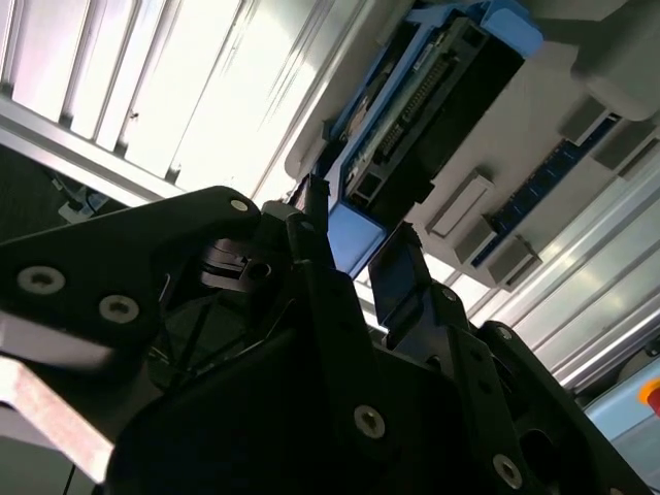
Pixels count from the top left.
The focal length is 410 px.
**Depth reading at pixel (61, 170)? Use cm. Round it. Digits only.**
31

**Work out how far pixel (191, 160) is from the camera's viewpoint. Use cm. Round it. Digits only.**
30

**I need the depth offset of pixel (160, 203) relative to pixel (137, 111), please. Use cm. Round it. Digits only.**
-19

